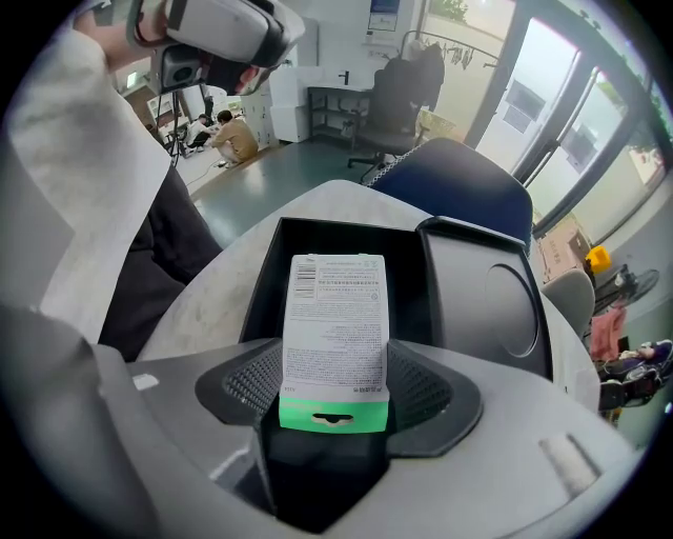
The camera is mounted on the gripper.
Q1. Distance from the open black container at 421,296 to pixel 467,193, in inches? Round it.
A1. 12 inches

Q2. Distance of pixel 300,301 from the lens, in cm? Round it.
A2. 10 centimeters

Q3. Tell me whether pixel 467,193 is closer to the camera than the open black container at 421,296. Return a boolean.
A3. False

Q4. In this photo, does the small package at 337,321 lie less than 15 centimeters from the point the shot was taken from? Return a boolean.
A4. True

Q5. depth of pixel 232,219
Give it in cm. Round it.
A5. 118 centimeters

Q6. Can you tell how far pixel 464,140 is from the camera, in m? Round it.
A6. 1.25 meters

